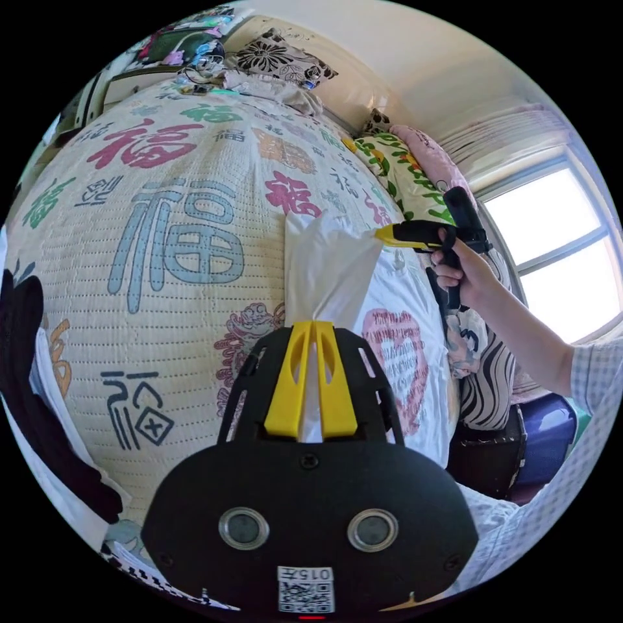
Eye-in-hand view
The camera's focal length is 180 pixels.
Operator: Pick the nearer of pixel <158, 323> and pixel <385, 291>.
Robot: pixel <158, 323>
Operator: Is pixel <401, 381> nearer the camera than pixel <218, 342> is? Return a boolean.
Robot: False
Operator: Checking: how far is pixel <202, 413> from my camera right now in cm? Number only.
Robot: 14.0
Operator: Estimate depth: pixel <366, 208>. I need it in cm. Number only.
Robot: 52.6
Operator: how far away is pixel <204, 191> from the camera in this shot
I need it in cm. Number only.
Robot: 18.2
Operator: Estimate, in the real 3D scene, the distance from pixel <366, 208> to pixel <401, 381>. I need it in cm. Number only.
Robot: 53.0
